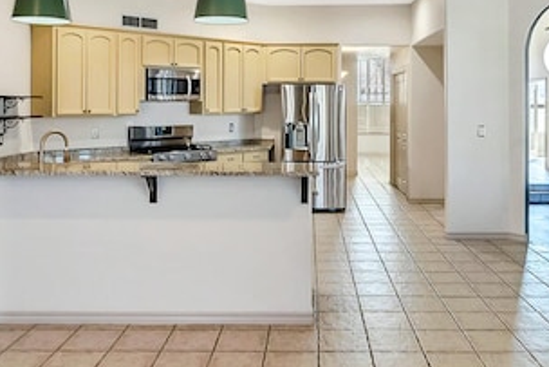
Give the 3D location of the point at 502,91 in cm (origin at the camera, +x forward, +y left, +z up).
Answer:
(556, -226, 92)

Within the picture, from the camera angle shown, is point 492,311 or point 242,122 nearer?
point 492,311

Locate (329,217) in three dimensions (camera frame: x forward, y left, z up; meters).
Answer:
(6.94, -0.66, -0.39)

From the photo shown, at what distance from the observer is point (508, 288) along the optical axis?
4.35m

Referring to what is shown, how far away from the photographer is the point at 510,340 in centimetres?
343

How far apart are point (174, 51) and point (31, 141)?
1818mm

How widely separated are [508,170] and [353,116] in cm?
490

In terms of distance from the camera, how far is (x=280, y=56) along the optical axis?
23.9 feet

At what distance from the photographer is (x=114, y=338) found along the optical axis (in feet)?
11.6

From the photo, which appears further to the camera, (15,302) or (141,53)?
(141,53)

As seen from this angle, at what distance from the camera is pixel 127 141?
647 centimetres

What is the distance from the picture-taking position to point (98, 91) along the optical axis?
578 cm

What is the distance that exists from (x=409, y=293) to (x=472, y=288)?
50 cm

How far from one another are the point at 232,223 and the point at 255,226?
15 centimetres

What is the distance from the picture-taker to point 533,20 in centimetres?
538

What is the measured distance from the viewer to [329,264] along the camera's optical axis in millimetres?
5012

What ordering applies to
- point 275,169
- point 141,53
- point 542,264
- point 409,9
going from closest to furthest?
point 275,169 < point 542,264 < point 141,53 < point 409,9

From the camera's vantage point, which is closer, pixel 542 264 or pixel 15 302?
pixel 15 302

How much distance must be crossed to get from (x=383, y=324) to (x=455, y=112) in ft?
9.01

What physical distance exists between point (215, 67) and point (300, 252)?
371 centimetres

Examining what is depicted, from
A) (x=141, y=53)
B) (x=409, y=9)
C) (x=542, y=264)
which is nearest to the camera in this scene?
(x=542, y=264)

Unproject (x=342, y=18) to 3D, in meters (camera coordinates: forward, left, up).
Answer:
(7.43, -0.91, 2.20)

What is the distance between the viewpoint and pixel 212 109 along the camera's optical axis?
6.79 meters
